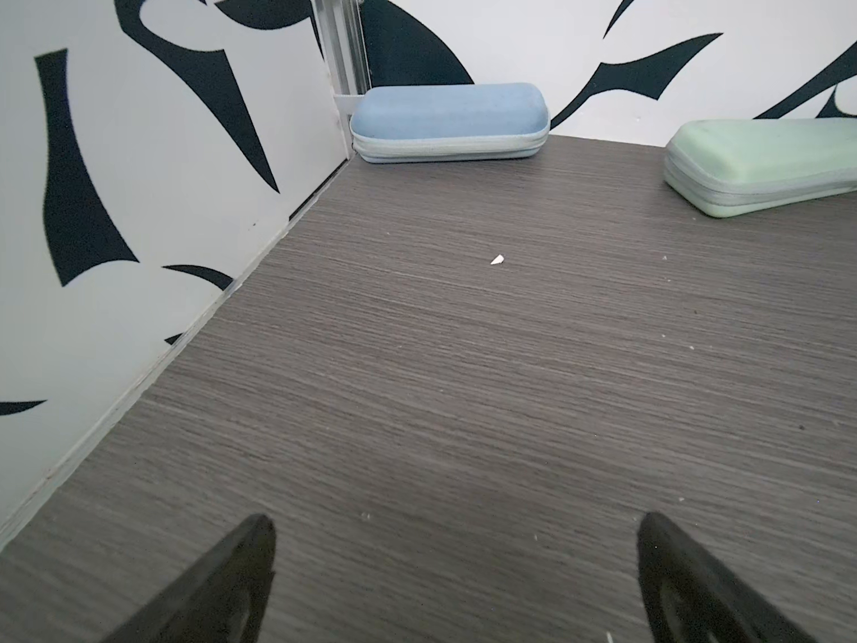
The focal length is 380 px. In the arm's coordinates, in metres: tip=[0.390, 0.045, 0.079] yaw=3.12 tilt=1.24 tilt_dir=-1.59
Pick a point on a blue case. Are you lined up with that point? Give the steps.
Blue case: at (450, 122)
Going straight down, the gripper lands at: (443, 603)
Error right in the picture ≈ 0.013 m
Error up in the picture ≈ 0.336 m
Picture right, in the arm's axes = (cos(yaw), sin(yaw)) = (cos(3.12), sin(3.12)) = (-1.000, 0.022)
Picture up, in the arm's axes = (-sin(yaw), cos(yaw)) = (-0.022, -1.000)
Move = error right × picture right + error up × picture up = 0.013 × (-1.000, 0.022) + 0.336 × (-0.022, -1.000) = (-0.020, -0.336) m
Goal = tip + move = (0.390, 0.045) + (-0.020, -0.336) = (0.370, -0.291) m
Distance to move = √((-0.020)² + (-0.336)²) = 0.337 m
Lined up (within 0.02 m)? 0.337 ≥ 0.02, so no
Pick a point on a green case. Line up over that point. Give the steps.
Green case: at (738, 167)
Going straight down, the gripper lands at: (443, 603)
Error right in the picture ≈ 0.211 m
Error up in the picture ≈ 0.228 m
Picture right, in the arm's axes = (cos(yaw), sin(yaw)) = (cos(3.12), sin(3.12)) = (-1.000, 0.022)
Picture up, in the arm's axes = (-sin(yaw), cos(yaw)) = (-0.022, -1.000)
Move = error right × picture right + error up × picture up = 0.211 × (-1.000, 0.022) + 0.228 × (-0.022, -1.000) = (-0.216, -0.223) m
Goal = tip + move = (0.390, 0.045) + (-0.216, -0.223) = (0.174, -0.178) m
Distance to move = √((-0.216)² + (-0.223)²) = 0.310 m
Lined up to begin with (within 0.02 m)? 0.310 ≥ 0.02, so no
